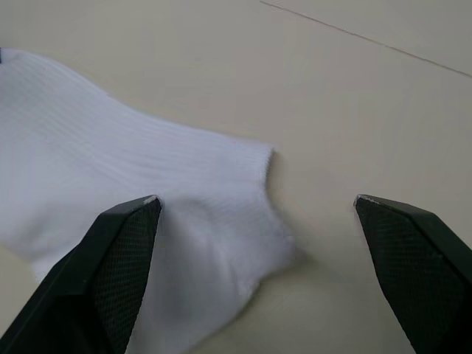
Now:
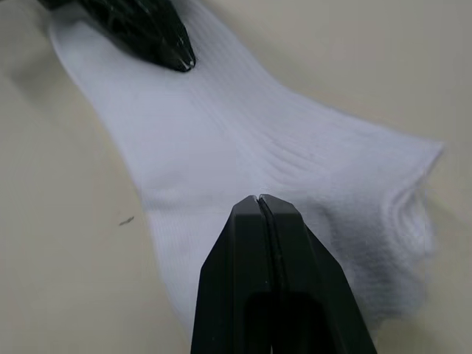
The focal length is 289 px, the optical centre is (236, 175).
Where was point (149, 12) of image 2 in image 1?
out of view
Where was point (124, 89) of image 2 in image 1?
out of view
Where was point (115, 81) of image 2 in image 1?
out of view
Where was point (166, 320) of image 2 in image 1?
out of view
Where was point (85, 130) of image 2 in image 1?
out of view
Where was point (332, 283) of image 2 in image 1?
on the gripper
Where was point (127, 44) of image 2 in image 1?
out of view
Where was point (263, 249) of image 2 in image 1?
on the gripper
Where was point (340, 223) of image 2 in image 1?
moved
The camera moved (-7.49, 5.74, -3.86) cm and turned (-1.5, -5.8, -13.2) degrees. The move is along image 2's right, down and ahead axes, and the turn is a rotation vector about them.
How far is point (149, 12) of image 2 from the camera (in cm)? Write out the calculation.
Same point in image 1: out of view, so can't triangulate
Estimated depth ~ 13.5 cm
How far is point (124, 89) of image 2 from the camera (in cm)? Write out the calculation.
Same point in image 1: out of view, so can't triangulate
Estimated depth ~ 15.1 cm
